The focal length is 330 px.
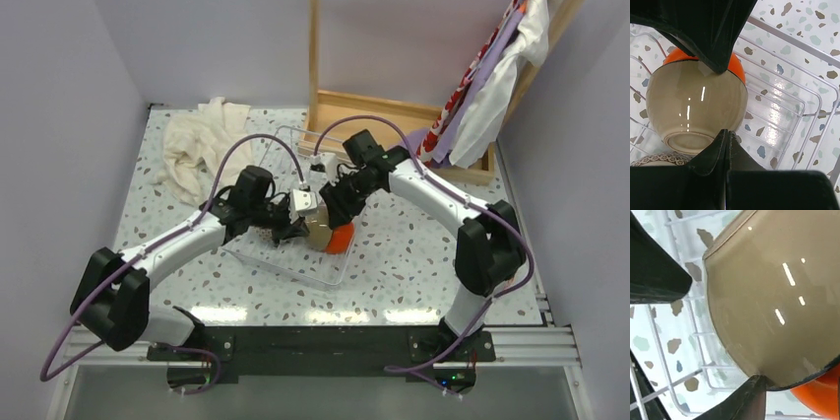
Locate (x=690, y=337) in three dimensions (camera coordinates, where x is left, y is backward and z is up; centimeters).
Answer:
(3.9, -31.9, -2.1)

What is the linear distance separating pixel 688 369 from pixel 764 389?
0.203m

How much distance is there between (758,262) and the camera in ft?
0.431

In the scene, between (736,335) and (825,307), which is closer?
(825,307)

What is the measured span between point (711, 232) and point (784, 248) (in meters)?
0.164

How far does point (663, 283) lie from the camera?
0.476 feet

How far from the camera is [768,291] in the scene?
12.9 cm

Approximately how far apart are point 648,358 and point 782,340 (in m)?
0.249

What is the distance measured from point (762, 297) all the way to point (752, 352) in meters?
0.025

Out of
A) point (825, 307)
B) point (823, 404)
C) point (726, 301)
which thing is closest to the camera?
point (825, 307)

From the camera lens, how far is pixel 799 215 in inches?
5.09

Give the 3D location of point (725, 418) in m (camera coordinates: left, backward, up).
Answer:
(0.003, -0.094, -0.029)

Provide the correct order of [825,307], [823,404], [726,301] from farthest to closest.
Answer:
[823,404], [726,301], [825,307]

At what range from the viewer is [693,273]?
0.301 m

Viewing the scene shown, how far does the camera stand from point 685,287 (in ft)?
0.512

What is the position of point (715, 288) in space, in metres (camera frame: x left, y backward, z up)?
(0.008, -0.149, 0.011)

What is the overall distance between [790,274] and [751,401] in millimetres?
49

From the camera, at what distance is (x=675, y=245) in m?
0.303

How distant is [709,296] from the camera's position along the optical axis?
15.7cm

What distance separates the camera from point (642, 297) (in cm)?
14.3

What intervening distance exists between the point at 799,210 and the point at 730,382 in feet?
0.677
